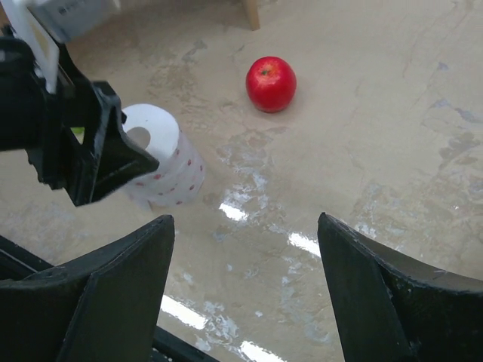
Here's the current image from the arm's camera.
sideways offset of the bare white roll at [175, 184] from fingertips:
left: 3.7 inches
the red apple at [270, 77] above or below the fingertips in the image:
above
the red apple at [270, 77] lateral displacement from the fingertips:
right: 1.3 inches
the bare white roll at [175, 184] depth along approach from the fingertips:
6.8 inches
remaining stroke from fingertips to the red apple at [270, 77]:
12.1 inches
